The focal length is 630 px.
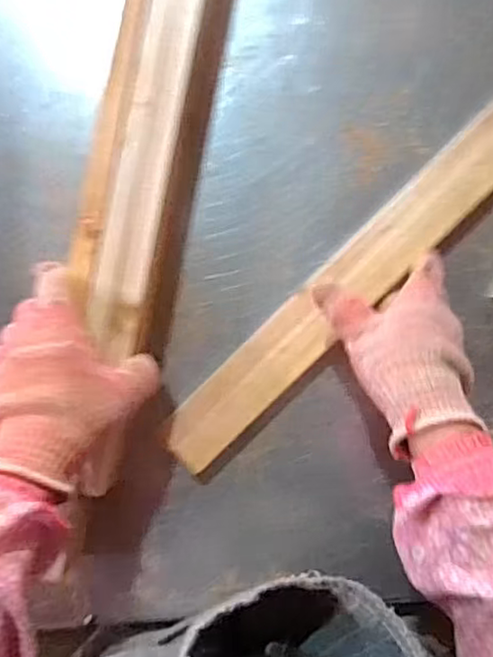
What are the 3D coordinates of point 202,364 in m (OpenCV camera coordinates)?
(-0.036, 0.030, 0.534)

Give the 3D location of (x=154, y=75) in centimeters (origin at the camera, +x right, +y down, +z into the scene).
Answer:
(-6.6, -18.6, 47.1)

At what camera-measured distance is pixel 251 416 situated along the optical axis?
51.7cm

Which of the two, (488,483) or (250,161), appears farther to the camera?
(250,161)

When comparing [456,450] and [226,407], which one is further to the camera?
[226,407]

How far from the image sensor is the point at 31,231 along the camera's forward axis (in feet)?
1.728

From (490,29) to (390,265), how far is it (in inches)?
8.95

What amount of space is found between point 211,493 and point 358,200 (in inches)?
10.93

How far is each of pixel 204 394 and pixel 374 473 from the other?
0.520ft

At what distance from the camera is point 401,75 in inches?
20.65

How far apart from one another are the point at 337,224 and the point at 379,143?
78 millimetres

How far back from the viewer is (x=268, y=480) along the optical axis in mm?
532

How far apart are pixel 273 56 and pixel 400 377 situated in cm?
29.1

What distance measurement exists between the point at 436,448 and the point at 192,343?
23.1 cm

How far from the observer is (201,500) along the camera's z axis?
532mm

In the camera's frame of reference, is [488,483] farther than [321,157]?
No

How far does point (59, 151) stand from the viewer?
0.534 meters

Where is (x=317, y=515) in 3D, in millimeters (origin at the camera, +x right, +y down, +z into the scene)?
(61, 160, 534)

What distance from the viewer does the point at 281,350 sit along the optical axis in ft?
1.675

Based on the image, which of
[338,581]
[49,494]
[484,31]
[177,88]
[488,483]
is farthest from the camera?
[484,31]

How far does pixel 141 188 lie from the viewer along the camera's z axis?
47.3 centimetres

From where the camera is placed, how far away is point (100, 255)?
0.478 meters

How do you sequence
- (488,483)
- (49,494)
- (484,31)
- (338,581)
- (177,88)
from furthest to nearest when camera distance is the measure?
(484,31) → (177,88) → (49,494) → (488,483) → (338,581)
